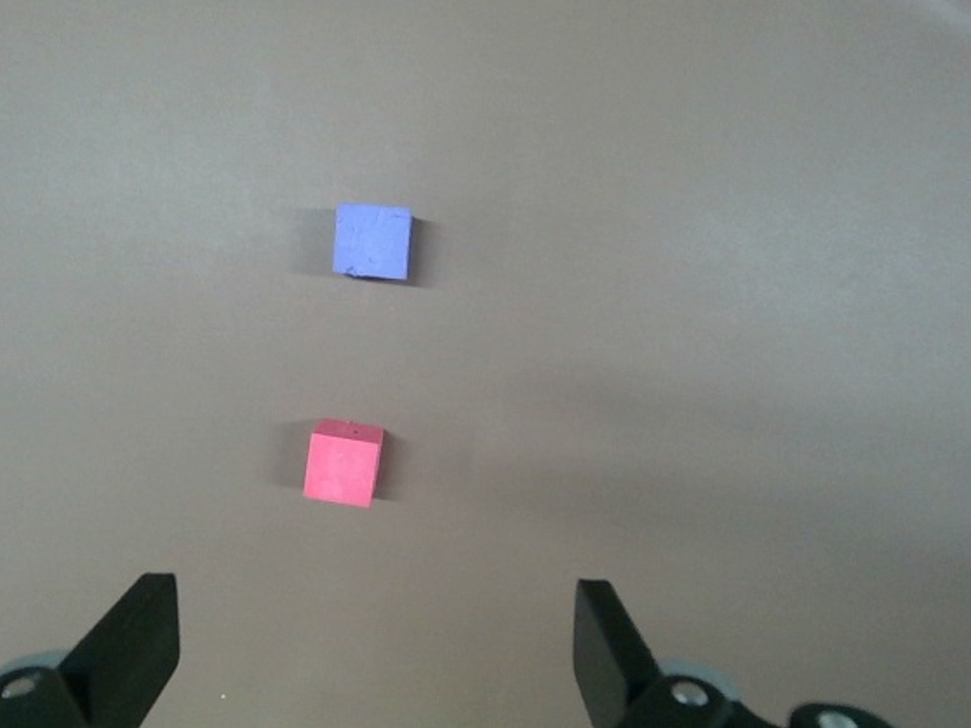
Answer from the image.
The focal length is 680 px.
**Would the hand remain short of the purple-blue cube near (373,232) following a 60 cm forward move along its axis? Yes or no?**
No.

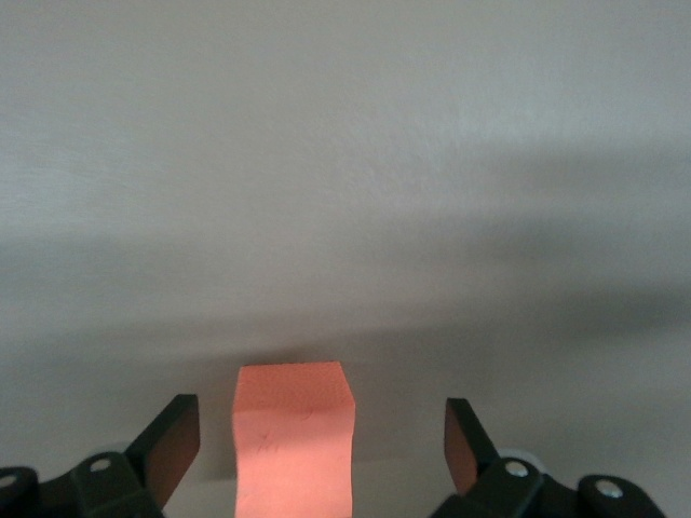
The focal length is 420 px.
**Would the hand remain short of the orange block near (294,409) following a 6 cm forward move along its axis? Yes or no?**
No.

